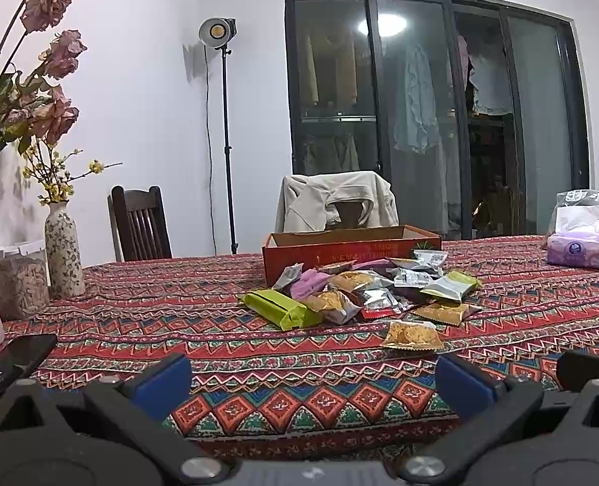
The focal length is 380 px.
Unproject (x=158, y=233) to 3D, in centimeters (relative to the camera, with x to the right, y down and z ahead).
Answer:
(-56.0, -4.1, 144.7)

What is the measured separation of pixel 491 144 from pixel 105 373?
3.44m

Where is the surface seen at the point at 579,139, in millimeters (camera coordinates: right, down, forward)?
(2177, -854, 2333)

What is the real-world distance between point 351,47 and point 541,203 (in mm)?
1791

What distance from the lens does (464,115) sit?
2361mm

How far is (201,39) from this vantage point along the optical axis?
1907mm

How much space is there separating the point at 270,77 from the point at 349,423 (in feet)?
7.38

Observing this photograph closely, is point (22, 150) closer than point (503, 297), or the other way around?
point (22, 150)

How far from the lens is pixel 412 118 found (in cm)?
247.0

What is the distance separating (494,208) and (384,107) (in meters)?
1.51

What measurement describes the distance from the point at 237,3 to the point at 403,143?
1.46m

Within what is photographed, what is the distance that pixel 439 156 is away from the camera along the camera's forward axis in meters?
2.51

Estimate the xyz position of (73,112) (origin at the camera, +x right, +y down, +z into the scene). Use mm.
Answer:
(-313, -184, 441)

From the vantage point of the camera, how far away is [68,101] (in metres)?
0.43

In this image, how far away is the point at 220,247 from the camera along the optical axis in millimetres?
2202

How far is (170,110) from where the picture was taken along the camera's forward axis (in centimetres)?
168.3

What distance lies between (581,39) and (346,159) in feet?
7.51

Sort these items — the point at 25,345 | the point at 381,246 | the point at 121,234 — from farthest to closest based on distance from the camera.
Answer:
the point at 121,234 > the point at 381,246 > the point at 25,345

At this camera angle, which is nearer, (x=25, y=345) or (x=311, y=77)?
(x=25, y=345)

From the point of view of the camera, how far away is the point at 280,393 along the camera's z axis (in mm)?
306

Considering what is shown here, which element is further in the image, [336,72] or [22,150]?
[336,72]

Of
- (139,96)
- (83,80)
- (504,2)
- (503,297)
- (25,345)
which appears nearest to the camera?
(25,345)

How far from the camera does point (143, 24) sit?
1.33m
